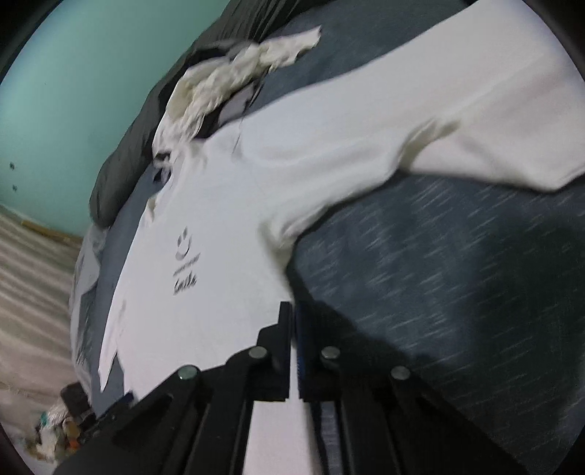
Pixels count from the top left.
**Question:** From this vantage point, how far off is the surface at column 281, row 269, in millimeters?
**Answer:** 140

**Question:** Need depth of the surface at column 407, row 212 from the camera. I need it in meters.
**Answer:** 0.098

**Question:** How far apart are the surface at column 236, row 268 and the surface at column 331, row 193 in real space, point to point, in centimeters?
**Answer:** 8.9

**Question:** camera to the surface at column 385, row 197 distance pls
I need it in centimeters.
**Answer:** 10.7

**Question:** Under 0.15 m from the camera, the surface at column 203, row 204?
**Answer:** no

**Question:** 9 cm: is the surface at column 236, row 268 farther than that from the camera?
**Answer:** yes

